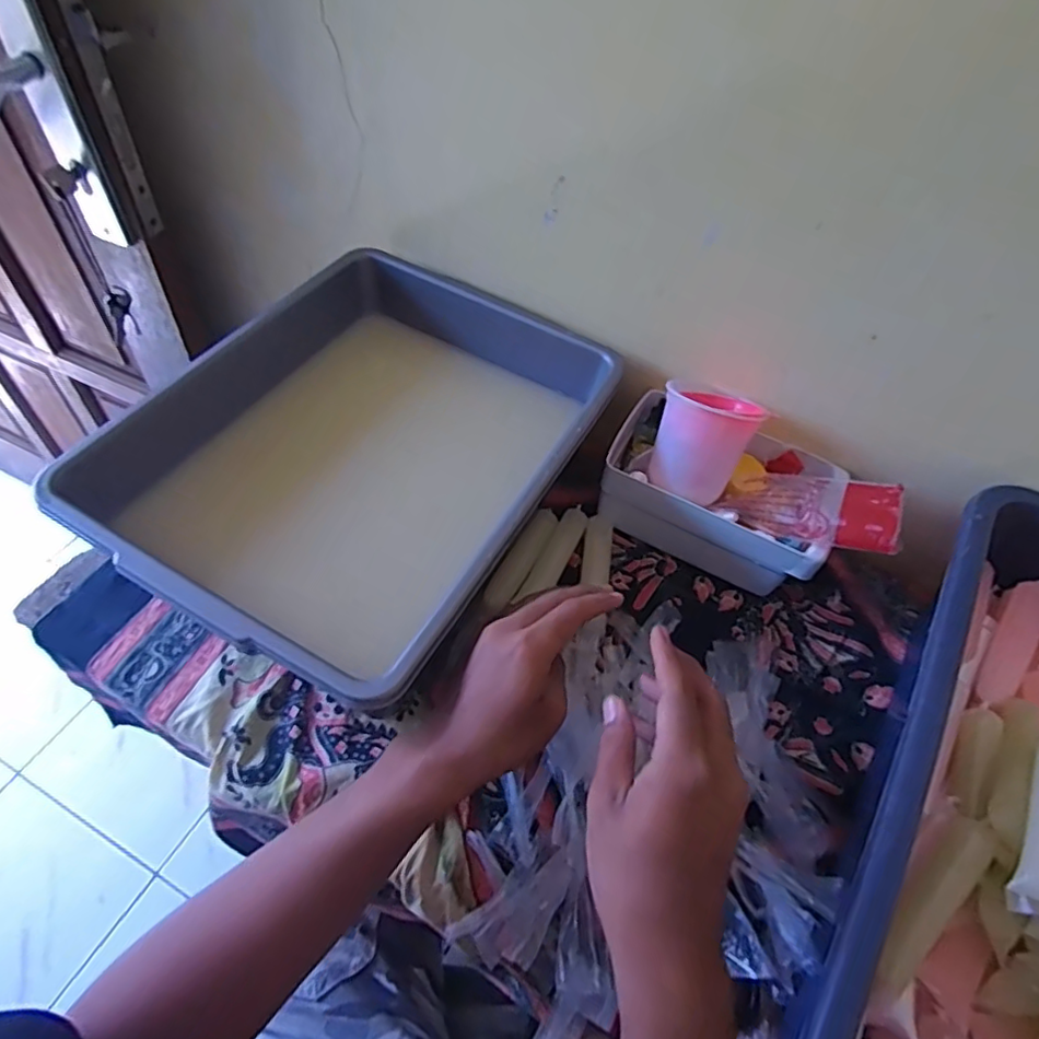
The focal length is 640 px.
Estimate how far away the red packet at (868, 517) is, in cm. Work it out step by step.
Endpoints: (873, 482), (865, 552)
Physical span ≈ 5.4 cm
Span in the image = √((873 - 865)² + (552 - 482)²) = 70 px
Distance from the camera = focal length × physical span / span in the image = 640 × 5.4 / 70 = 49.4 cm
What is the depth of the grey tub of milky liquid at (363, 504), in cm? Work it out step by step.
Endpoints: (456, 279), (206, 626)
Physical span ≈ 37.1 cm
Span in the image = √((456 - 206)² + (626 - 279)²) = 428 px
Distance from the camera = focal length × physical span / span in the image = 640 × 37.1 / 428 = 55.5 cm
